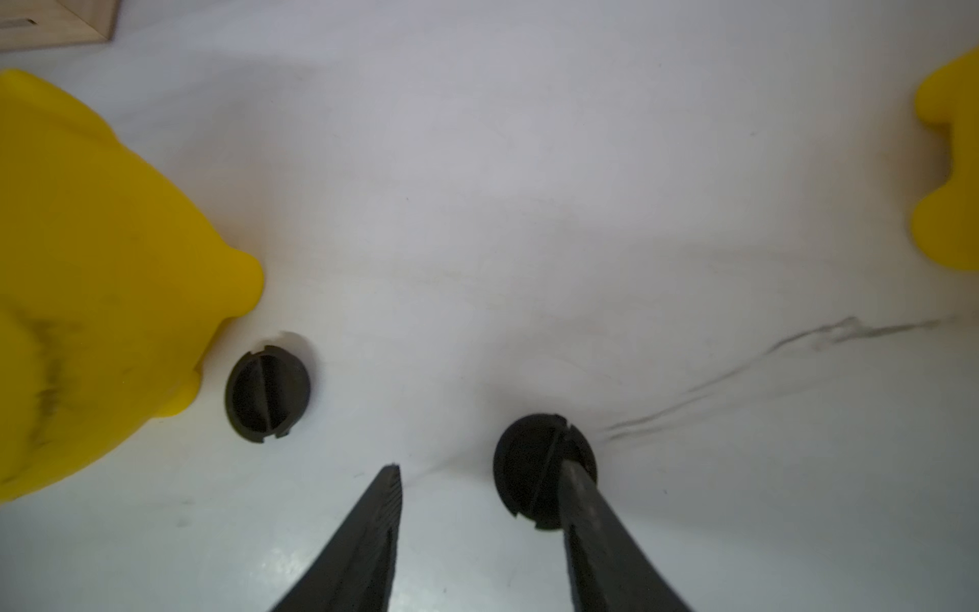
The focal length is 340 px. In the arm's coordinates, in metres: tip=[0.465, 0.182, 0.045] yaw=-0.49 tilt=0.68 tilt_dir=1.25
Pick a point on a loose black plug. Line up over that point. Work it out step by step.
Loose black plug: at (534, 467)
Spot straight below the gripper: (489, 463)
Offset right in the image: about 0.015 m
Offset up in the image: about -0.001 m
Image right, in the arm's axes = (cos(yaw), sin(yaw)) = (cos(-0.49), sin(-0.49)) = (0.882, -0.471)
Image up, in the arm's axes = (-sin(yaw), cos(yaw)) = (0.471, 0.882)
Move = offset right * image right + offset up * image up = 0.015 * (0.882, -0.471) + (-0.001) * (0.471, 0.882) = (0.013, -0.008) m
Target = tip + move = (0.465, 0.182) + (0.013, -0.008) = (0.478, 0.174) m
Length of the move = sqrt(0.013^2 + (-0.008)^2) = 0.015 m
Already lined up (within 0.02 m)? 0.015 < 0.02, so yes
